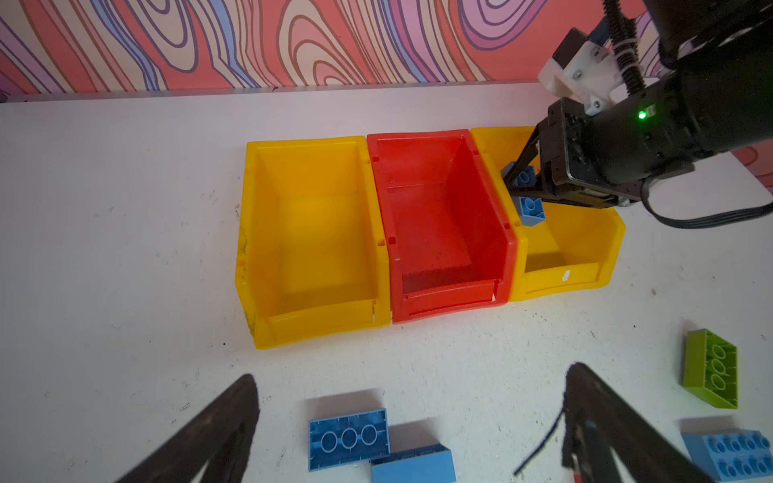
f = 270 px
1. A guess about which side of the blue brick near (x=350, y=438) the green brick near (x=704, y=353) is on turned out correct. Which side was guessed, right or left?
Right.
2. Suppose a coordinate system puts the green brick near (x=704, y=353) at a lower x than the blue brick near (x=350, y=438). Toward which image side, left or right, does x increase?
Left.
